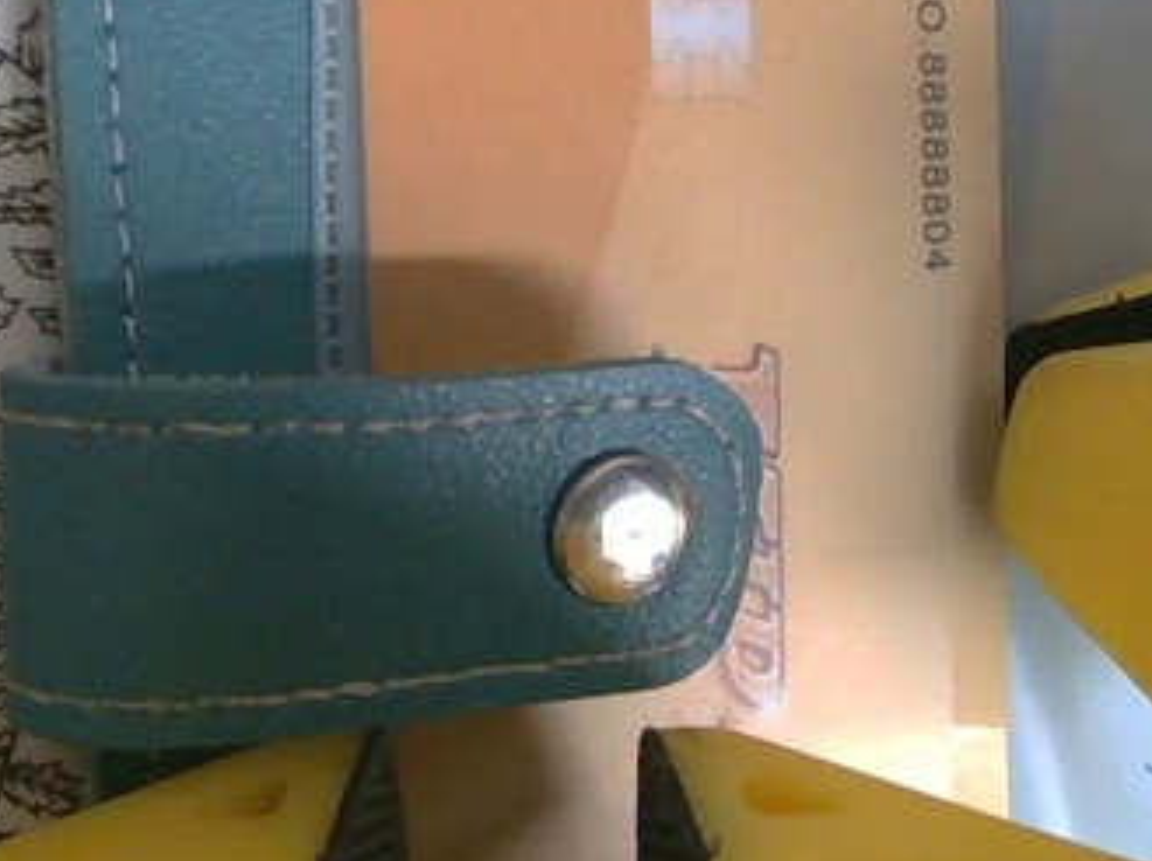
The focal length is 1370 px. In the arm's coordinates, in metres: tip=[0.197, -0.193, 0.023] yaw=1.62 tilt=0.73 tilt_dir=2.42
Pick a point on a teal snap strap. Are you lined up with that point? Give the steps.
Teal snap strap: pixel (309, 537)
Going straight down, the gripper lands at: (499, 777)
Gap right in the image ≈ -0.019 m
Gap up in the image ≈ 0.020 m
Image right, in the arm's axes = (cos(yaw), sin(yaw)) = (cos(1.62), sin(1.62)) = (-0.049, 0.999)
Image up, in the arm's axes = (-sin(yaw), cos(yaw)) = (-0.999, -0.049)
Move = gap right × image right + gap up × image up = -0.019 × (-0.049, 0.999) + 0.020 × (-0.999, -0.049) = (-0.019, -0.020) m
Target = tip + move = (0.197, -0.193) + (-0.019, -0.020) = (0.178, -0.213) m
Distance to move = √((-0.019)² + (-0.020)²) = 0.028 m
Lined up (within 0.02 m)? 0.028 ≥ 0.02, so no
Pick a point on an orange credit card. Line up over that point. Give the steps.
Orange credit card: pixel (660, 148)
Going straight down, the gripper lands at: (499, 777)
Gap right in the image ≈ 0.011 m
Gap up in the image ≈ 0.045 m
Image right, in the arm's axes = (cos(yaw), sin(yaw)) = (cos(1.62), sin(1.62)) = (-0.049, 0.999)
Image up, in the arm's axes = (-sin(yaw), cos(yaw)) = (-0.999, -0.049)
Move = gap right × image right + gap up × image up = 0.011 × (-0.049, 0.999) + 0.045 × (-0.999, -0.049) = (-0.045, 0.009) m
Target = tip + move = (0.197, -0.193) + (-0.045, 0.009) = (0.152, -0.184) m
Distance to move = √((-0.045)² + 0.009²) = 0.046 m
Lined up to begin with (within 0.02 m)? 0.046 ≥ 0.02, so no
